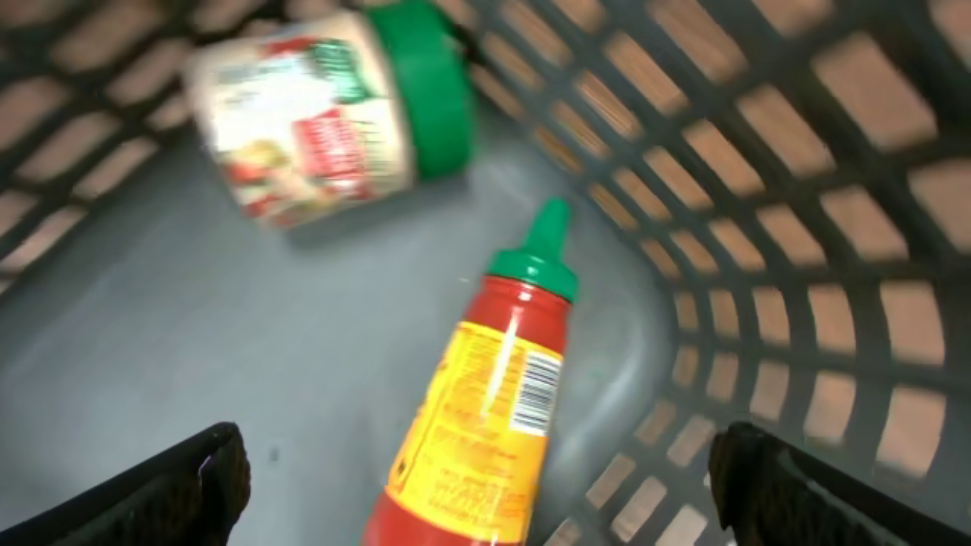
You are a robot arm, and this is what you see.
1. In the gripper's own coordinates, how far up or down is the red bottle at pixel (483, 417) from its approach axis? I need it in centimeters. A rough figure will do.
You'd move 5 centimeters down.
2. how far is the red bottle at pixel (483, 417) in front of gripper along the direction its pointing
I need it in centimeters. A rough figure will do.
Roughly 6 centimeters ahead of the tips.
